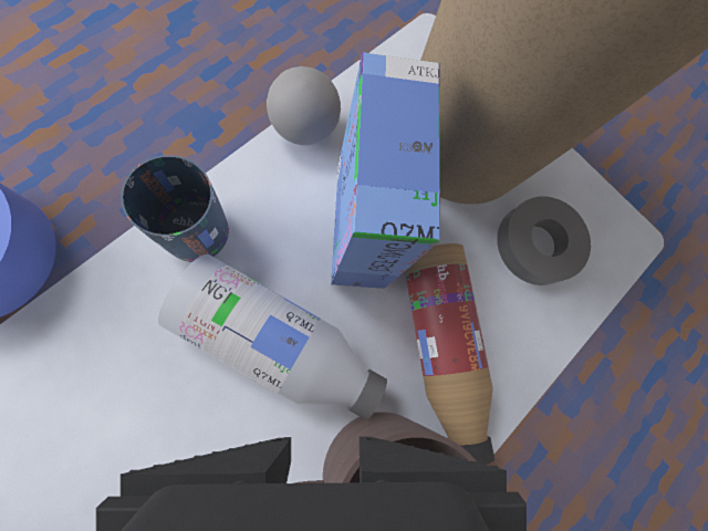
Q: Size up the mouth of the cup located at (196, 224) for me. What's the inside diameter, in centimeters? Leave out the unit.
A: 5
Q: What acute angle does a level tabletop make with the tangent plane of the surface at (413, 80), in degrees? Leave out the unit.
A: 0
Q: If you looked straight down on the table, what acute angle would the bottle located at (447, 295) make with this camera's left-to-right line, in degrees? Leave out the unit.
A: 82
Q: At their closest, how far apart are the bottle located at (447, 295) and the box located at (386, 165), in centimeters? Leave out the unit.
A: 1
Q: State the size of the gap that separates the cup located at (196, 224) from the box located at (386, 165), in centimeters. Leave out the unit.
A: 8
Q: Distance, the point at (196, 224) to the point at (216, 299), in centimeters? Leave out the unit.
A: 5
